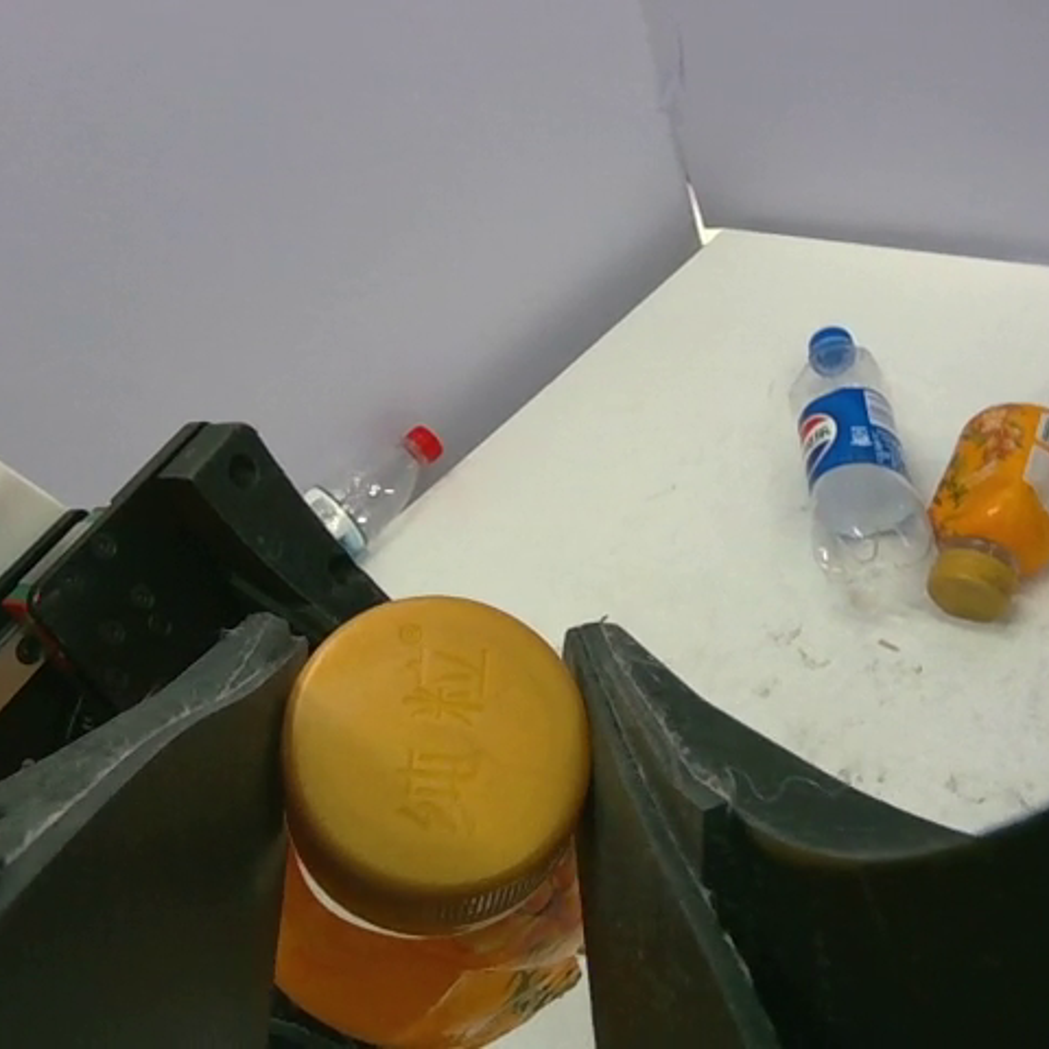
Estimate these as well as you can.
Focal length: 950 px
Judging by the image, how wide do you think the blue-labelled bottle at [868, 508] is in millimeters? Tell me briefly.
The physical width of the blue-labelled bottle at [868, 508] comes out to 54 mm.
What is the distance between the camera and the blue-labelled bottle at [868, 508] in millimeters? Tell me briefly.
Along the camera's viewing axis, the blue-labelled bottle at [868, 508] is 533 mm out.
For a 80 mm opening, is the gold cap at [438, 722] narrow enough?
Yes
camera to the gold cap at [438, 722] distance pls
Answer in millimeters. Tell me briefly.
The distance between the lens and the gold cap at [438, 722] is 111 mm.
